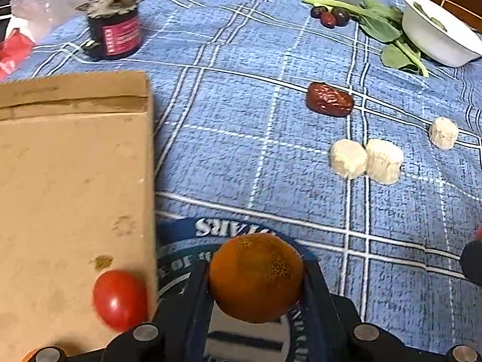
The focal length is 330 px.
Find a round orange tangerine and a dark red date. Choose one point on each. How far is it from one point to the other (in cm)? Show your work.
Round orange tangerine: at (256, 279), depth: about 10.1 cm
Dark red date: at (329, 99), depth: about 27.8 cm
Difference in the image plane: about 12.1 cm
Depth difference = 27.8 - 10.1 = 17.7 cm
Straight-line distance = sqrt(difference in the image plane^2 + depth difference^2) = sqrt(12.1^2 + 17.7^2) = 21.4 cm
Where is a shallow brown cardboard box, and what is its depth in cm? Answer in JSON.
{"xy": [18, 175], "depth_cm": 20.2}
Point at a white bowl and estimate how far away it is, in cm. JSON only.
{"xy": [444, 39], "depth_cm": 34.7}
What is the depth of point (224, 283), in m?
0.10
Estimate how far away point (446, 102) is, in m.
0.33
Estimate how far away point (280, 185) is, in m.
0.24
